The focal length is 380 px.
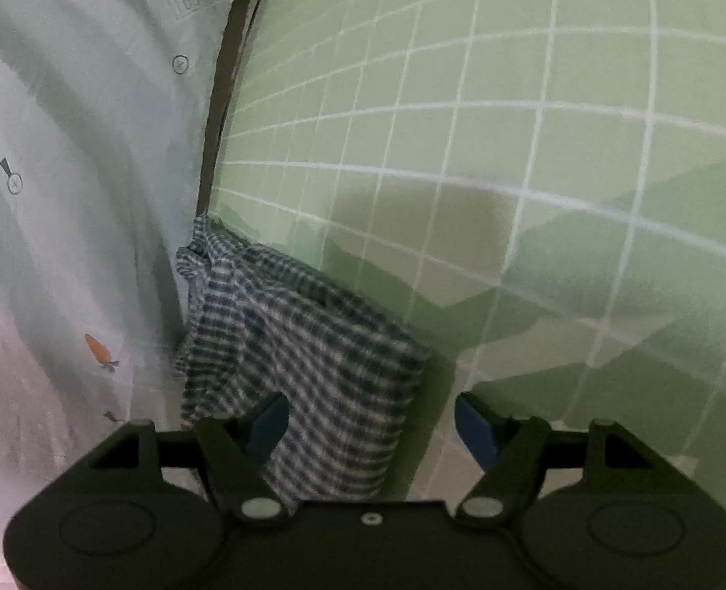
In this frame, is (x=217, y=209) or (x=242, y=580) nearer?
(x=242, y=580)

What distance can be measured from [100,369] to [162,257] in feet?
0.64

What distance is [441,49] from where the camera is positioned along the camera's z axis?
165 mm

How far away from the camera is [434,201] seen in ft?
0.56

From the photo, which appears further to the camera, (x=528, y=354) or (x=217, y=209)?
(x=217, y=209)

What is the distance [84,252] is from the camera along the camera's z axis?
40.1 cm

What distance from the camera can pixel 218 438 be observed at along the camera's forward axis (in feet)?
0.26

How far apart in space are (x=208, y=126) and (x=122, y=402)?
44.6cm

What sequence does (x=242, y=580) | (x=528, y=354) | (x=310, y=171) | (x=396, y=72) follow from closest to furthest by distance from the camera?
(x=242, y=580), (x=528, y=354), (x=396, y=72), (x=310, y=171)

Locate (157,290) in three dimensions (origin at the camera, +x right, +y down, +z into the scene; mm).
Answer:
(-308, -8, 507)

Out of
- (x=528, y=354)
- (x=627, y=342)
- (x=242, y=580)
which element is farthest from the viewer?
(x=528, y=354)

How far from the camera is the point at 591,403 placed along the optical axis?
0.359ft

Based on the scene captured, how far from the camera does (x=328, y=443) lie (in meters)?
0.17

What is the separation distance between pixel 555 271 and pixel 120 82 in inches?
20.54

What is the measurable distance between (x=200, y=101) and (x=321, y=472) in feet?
1.64

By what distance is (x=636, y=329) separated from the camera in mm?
98

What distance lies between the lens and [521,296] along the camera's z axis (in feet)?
0.44

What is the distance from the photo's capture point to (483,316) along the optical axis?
0.492ft

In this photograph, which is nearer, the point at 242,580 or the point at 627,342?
the point at 242,580

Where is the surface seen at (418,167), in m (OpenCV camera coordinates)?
(0.027, -0.064, 0.181)

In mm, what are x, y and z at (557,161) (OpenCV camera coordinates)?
(71, -50, 121)

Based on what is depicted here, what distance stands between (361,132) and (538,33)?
12.6cm

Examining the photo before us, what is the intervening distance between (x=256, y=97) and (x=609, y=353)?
1.440 feet
